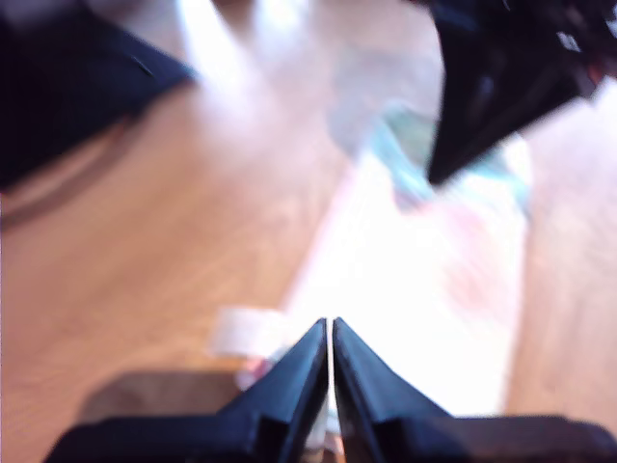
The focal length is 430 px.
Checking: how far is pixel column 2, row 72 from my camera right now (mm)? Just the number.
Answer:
360
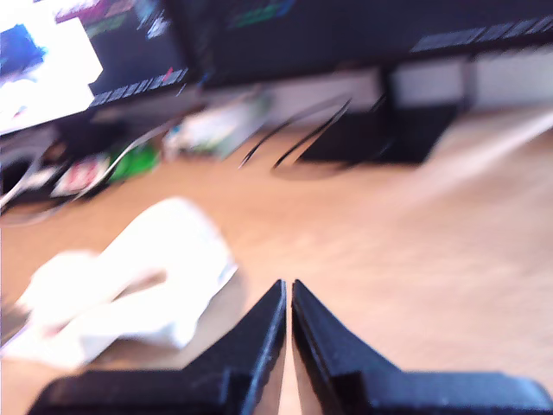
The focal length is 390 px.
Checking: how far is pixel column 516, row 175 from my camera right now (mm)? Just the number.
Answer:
376
